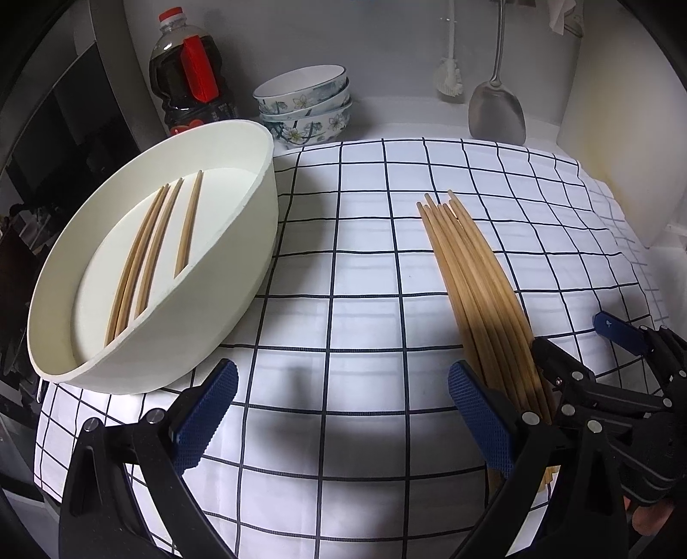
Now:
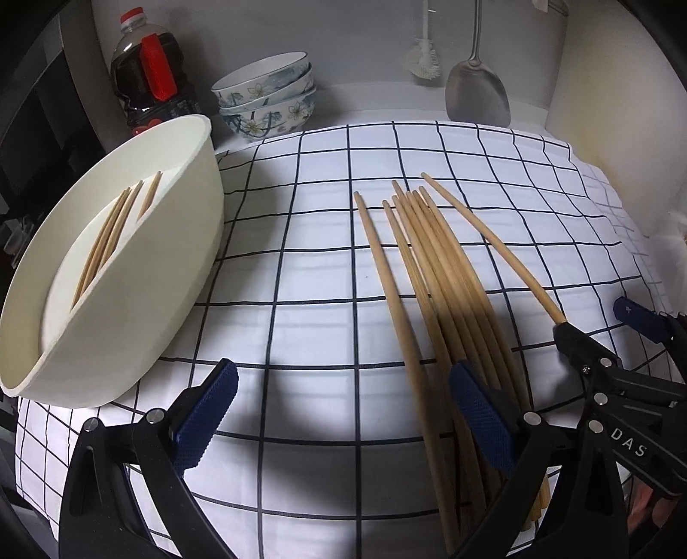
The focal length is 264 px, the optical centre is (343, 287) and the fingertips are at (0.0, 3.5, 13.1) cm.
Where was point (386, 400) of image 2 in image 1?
[431, 376]
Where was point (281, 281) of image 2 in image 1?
[336, 278]
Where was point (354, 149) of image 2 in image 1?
[390, 163]
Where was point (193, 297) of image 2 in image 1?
[255, 290]
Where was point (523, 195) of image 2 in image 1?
[535, 209]
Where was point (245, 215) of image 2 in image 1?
[294, 217]
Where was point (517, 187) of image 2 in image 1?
[530, 202]
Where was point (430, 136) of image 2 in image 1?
[456, 153]
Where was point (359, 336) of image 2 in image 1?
[406, 325]
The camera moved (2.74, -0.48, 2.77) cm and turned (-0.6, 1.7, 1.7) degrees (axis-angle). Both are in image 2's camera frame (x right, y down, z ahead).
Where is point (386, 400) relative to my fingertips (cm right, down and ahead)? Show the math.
Same point in image 1: (431, 376)
Lens distortion: too large to triangulate
Estimated depth ≈ 11.8 cm
Right of the camera ≈ 2.1 cm
Down from the camera ≈ 5.4 cm
Offset = (right, down, depth) − fingertips = (2.1, 5.4, 11.8) − (0.0, 3.5, 13.1) = (2.1, 1.9, -1.3) cm
Would the fingertips close on that exact spot? maybe
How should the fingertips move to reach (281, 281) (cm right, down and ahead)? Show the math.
Same point in image 1: (336, 278)
Lens distortion: small
Without the rotation = (336, 278) rotated by (0.6, -1.7, -1.7) degrees = (328, 276)
Shift in x = 328 − 281 = 47 px
Pixels from centre = 328 − 343 = -15 px
Depth = (focal length × move right − pixels from centre × move ahead) / shift = (264 × 2.74 − (-15) × 2.77) / 47 = (723.36 − (-41.55)) / 47 = 764.91 / 47 = 16.3 cm
Right of the camera = (x − centre x) × depth / focal length = (281 − 343) × 16.3 / 264 = -3.8 cm
Down from the camera = (y − centre y) × depth / focal length = (281 − 287) × 16.3 / 264 = -0.4 cm
Offset = (right, down, depth) − fingertips = (-3.8, -0.4, 16.3) − (0.0, 3.5, 13.1) = (-3.8, -3.9, 3.2) cm
Would the fingertips close on that exact spot? no
